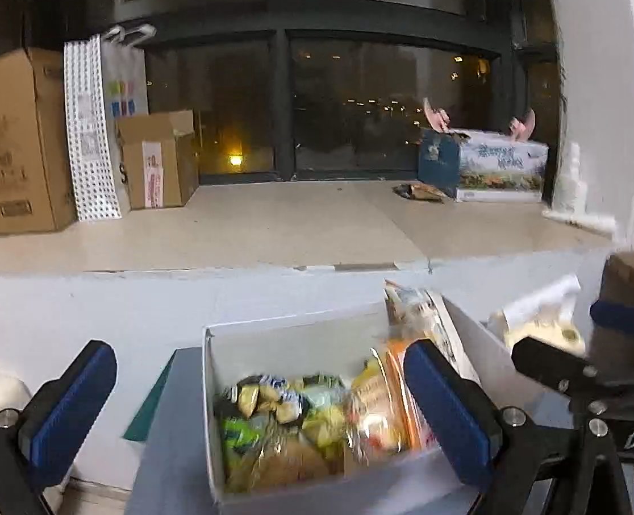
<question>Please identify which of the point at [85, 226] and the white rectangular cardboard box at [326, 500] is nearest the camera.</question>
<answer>white rectangular cardboard box at [326, 500]</answer>
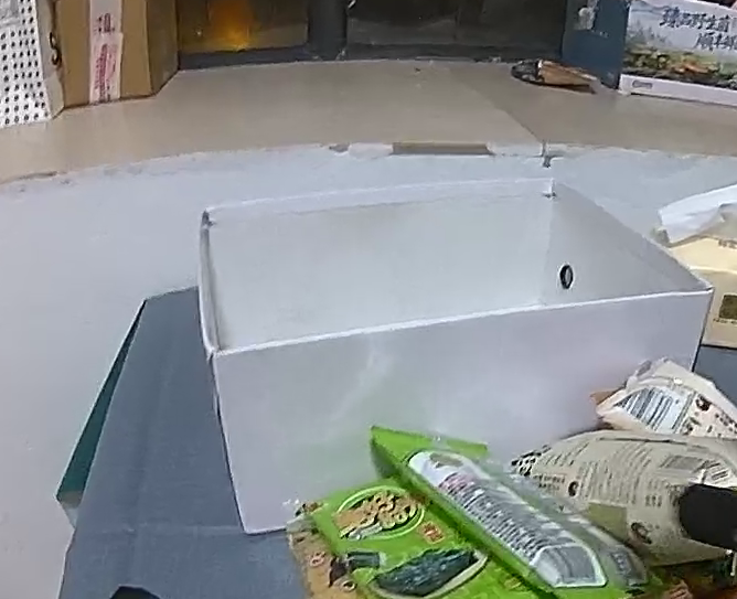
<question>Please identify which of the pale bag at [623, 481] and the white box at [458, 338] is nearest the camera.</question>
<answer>pale bag</answer>
